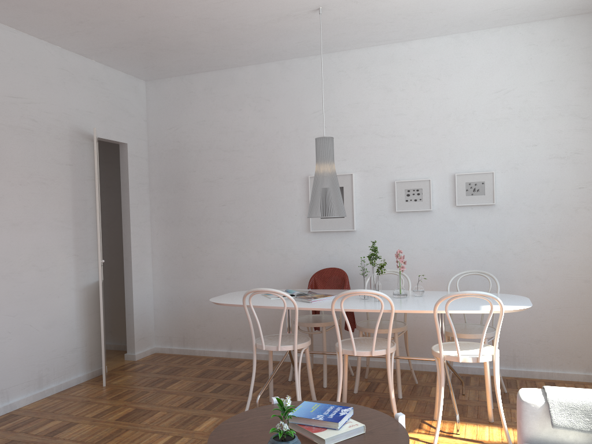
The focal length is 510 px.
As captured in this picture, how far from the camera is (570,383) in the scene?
13.3 feet

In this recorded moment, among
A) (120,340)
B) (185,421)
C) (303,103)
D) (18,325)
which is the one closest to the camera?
(185,421)

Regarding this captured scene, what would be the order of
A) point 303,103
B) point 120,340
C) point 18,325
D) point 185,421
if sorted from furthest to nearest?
point 120,340, point 303,103, point 18,325, point 185,421

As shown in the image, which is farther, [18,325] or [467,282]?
[467,282]

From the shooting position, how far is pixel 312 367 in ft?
15.4

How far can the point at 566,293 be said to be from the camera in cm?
412

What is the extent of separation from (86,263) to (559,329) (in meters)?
4.08

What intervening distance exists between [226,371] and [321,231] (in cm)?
156

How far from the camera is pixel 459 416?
3.45m

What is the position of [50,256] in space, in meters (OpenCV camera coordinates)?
(-2.03, 0.21, 4.23)

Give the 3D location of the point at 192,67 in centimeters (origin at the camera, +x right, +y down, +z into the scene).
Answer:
(-102, -161, 505)

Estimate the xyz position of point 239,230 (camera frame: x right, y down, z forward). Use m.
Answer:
(-0.56, 0.00, 5.13)

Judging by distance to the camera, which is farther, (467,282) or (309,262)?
(309,262)

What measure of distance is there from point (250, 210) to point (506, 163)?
7.82ft

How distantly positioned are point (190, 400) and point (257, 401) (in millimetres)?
632

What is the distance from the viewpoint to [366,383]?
166 inches

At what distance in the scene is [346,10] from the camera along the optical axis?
3.81 m

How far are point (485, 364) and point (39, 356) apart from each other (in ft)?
11.0

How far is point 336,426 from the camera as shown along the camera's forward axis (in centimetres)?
156

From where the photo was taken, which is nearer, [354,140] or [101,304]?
[101,304]

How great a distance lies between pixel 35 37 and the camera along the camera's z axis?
13.6 ft

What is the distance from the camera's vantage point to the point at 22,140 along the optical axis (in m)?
4.00

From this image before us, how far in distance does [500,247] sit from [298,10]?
2.50m
